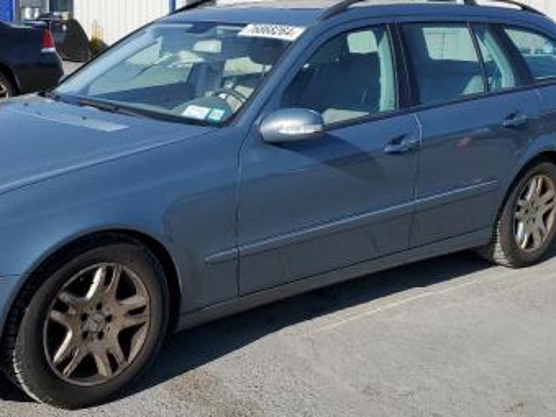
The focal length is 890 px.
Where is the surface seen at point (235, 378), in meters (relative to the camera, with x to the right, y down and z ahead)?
(-0.18, 0.71, 3.73)

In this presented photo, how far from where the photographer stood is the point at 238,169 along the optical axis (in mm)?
3686

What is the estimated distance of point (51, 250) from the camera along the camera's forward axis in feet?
10.1

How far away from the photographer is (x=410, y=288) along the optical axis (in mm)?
4996

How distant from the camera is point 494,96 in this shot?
5.01 m

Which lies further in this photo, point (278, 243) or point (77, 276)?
point (278, 243)

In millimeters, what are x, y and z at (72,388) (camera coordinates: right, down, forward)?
(-775, 681, 3301)

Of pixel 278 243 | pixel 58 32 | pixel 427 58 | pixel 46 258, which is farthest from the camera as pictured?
pixel 58 32

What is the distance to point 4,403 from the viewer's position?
3390 mm

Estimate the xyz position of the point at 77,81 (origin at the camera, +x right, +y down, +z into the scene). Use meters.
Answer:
(-1.08, -0.69, 4.73)

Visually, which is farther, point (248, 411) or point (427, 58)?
point (427, 58)

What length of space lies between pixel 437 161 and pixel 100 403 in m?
2.13

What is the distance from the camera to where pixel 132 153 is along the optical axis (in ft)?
11.4

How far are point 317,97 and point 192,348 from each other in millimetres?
1287

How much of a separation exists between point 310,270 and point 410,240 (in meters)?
0.72

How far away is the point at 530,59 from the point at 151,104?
2424 mm

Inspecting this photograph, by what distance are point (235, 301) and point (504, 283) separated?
6.55 ft

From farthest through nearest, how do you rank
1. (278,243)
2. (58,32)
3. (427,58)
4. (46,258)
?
(58,32) > (427,58) > (278,243) > (46,258)

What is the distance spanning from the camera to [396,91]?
14.7 ft

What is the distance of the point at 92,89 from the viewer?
456cm

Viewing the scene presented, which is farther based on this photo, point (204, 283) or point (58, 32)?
point (58, 32)

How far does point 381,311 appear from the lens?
181 inches

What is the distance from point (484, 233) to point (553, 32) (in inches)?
57.8
